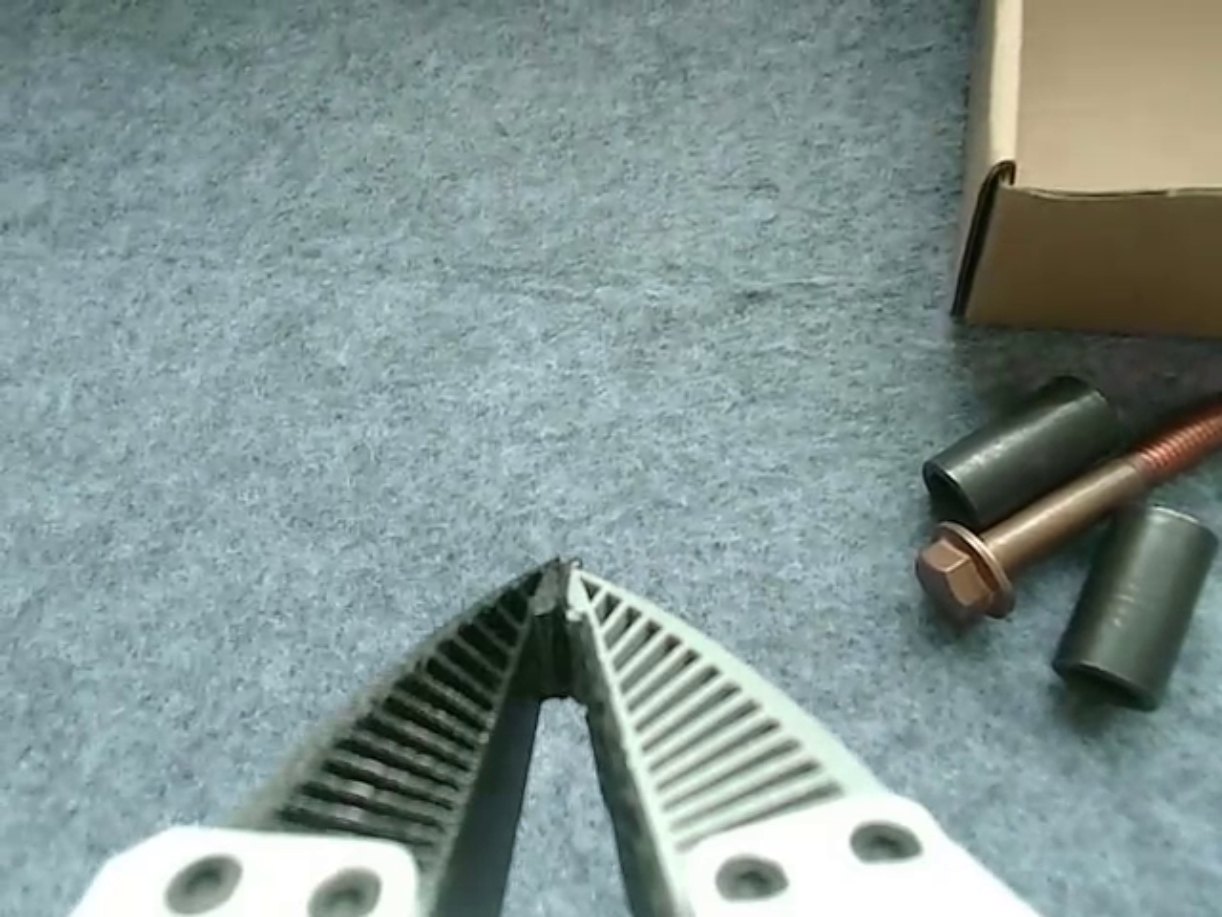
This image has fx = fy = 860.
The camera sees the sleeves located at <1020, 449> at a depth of 0.17 m.
